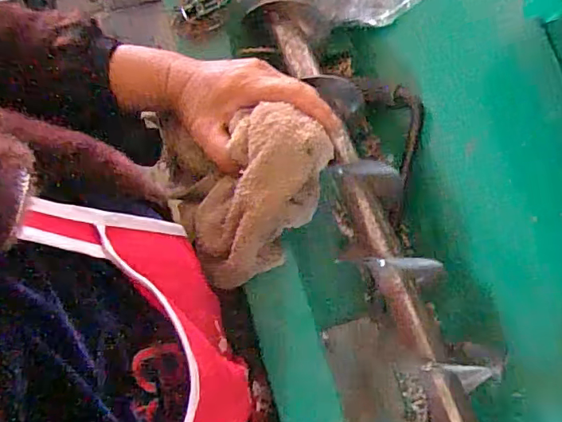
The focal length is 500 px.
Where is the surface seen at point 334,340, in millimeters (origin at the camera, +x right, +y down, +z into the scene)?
(44, 106, 411)

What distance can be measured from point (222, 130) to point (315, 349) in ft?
0.634

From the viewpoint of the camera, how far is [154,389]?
10.45 inches

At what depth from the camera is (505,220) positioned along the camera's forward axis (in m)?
0.462

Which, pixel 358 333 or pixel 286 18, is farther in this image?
pixel 286 18

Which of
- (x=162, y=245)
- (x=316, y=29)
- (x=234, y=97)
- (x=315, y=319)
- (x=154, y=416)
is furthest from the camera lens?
(x=316, y=29)

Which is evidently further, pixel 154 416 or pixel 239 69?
pixel 239 69

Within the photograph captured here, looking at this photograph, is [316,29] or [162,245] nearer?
[162,245]

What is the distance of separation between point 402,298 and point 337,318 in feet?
0.202

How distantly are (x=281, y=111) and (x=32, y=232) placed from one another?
0.182 meters

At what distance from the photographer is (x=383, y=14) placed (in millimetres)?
457

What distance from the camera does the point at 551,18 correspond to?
0.417 metres

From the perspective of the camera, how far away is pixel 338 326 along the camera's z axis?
0.413 metres

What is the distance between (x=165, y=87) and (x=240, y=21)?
11.4 centimetres

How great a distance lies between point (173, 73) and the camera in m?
0.408

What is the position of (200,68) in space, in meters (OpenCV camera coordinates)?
(-0.065, -0.116, 0.405)

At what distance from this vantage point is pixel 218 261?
0.396 metres

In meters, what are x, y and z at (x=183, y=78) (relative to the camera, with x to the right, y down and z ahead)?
(-0.080, -0.108, 0.404)

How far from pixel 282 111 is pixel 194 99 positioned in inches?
3.36

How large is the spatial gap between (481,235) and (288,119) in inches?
9.51

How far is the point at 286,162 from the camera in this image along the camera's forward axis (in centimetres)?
33.2

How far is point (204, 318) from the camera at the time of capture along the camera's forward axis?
1.162 feet

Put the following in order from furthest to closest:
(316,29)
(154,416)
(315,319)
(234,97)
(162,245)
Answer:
1. (316,29)
2. (315,319)
3. (234,97)
4. (162,245)
5. (154,416)
